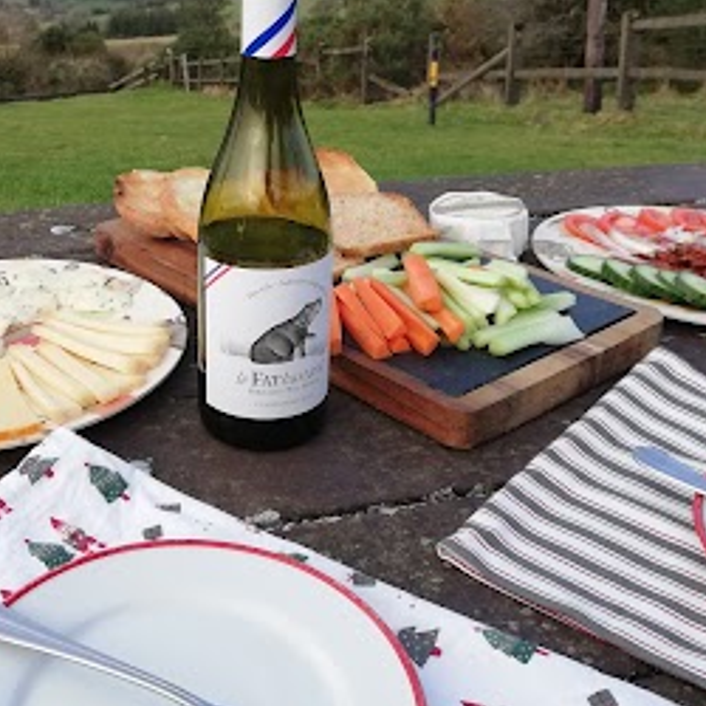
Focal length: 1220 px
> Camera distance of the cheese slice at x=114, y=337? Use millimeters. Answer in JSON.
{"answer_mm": 815}
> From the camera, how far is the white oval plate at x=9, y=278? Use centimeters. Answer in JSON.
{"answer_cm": 91.9}
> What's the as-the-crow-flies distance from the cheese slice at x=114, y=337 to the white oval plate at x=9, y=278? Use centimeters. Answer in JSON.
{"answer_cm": 14.0}
